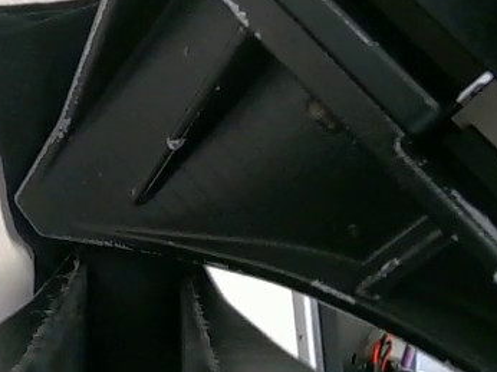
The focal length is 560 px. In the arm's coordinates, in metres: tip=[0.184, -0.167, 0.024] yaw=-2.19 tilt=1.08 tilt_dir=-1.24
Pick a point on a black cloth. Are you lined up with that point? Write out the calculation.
Black cloth: pixel (32, 40)
Going straight down, the gripper lands at: (82, 252)
Error right in the picture ≈ -0.029 m
Error up in the picture ≈ 0.055 m
Picture right, in the arm's axes = (cos(yaw), sin(yaw)) = (cos(-2.19), sin(-2.19)) = (-0.580, -0.814)
Picture up, in the arm's axes = (-sin(yaw), cos(yaw)) = (0.814, -0.580)
Move = error right · picture right + error up · picture up = -0.029 · (-0.580, -0.814) + 0.055 · (0.814, -0.580) = (0.062, -0.008) m
Goal = tip + move = (0.184, -0.167) + (0.062, -0.008) = (0.246, -0.175) m
Distance to move = √(0.062² + (-0.008)²) = 0.063 m
Lined up (within 0.02 m)? 0.063 ≥ 0.02, so no
